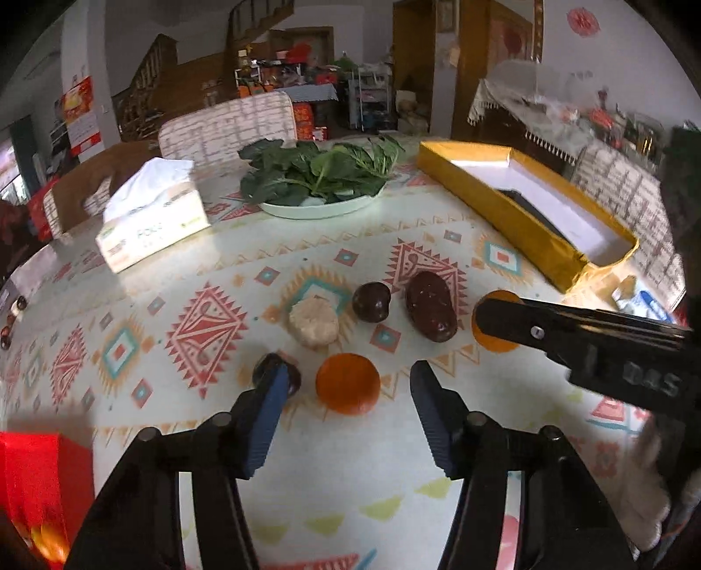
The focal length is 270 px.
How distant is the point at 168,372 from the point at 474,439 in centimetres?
19.3

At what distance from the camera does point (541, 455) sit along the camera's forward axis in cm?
5.6

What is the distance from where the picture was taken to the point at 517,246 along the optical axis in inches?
9.73

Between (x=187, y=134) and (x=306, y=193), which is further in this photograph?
(x=187, y=134)

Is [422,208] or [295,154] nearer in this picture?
[295,154]

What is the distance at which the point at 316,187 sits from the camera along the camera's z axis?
0.271 meters

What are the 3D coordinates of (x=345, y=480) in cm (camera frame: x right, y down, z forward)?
(-0.2, 9.7, 11.8)

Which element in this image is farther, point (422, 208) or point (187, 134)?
point (187, 134)

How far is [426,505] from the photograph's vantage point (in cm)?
10.5

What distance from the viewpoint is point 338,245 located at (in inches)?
9.89

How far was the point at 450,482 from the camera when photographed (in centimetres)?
11.2

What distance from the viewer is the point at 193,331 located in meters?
0.184

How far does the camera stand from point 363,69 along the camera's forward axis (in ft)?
8.857

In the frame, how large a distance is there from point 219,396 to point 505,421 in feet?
0.593

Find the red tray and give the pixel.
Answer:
(40, 474)

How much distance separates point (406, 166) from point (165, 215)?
359 millimetres

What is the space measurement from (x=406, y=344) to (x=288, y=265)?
12.4 cm

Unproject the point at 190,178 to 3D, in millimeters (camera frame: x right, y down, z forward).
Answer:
(-192, -142, 263)
